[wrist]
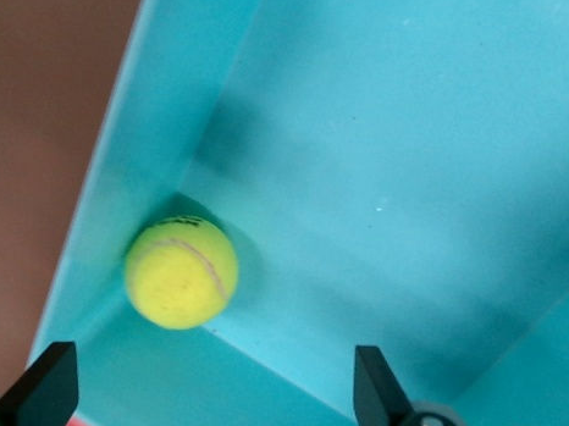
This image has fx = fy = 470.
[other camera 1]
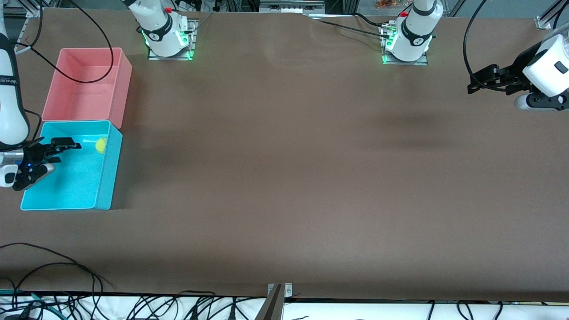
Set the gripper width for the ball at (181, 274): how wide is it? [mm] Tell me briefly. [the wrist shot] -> Close to 66 mm.
